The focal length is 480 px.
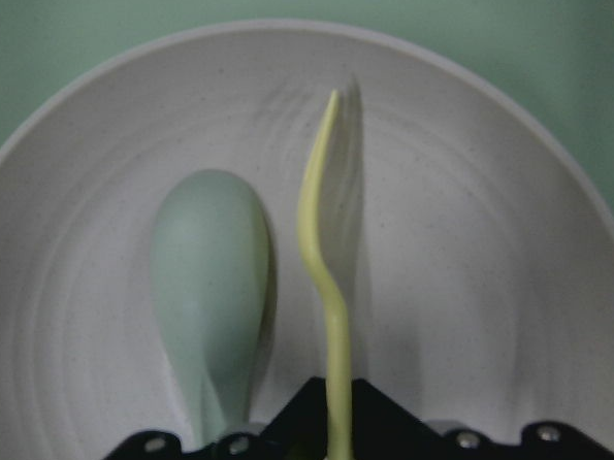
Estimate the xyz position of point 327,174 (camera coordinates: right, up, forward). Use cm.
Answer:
(0.6, 1.7, 14.7)

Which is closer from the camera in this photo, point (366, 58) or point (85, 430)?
point (366, 58)

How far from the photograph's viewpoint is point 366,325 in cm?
15.0

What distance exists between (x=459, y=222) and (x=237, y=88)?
77 mm

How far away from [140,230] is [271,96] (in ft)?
0.196

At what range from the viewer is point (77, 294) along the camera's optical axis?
155 mm

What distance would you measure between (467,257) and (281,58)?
0.261 feet

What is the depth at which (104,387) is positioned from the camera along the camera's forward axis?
15.7cm

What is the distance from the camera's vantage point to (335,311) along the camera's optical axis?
0.139 meters

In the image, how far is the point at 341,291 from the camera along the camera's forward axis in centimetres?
15.0

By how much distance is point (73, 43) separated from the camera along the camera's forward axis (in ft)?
0.518

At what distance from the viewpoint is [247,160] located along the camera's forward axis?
0.150 meters

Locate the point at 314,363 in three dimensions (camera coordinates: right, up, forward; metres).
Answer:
(0.002, -0.042, 0.151)

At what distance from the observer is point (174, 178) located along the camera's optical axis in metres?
0.151

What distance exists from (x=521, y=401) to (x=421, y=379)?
0.097 ft

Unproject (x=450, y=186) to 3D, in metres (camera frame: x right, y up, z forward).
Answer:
(0.043, 0.013, 0.143)

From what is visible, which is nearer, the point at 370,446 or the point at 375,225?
the point at 370,446

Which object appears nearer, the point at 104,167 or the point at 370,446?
the point at 370,446

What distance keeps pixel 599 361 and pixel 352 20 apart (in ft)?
0.400

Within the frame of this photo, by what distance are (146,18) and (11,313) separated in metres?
0.104

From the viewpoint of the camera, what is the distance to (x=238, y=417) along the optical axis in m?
0.148
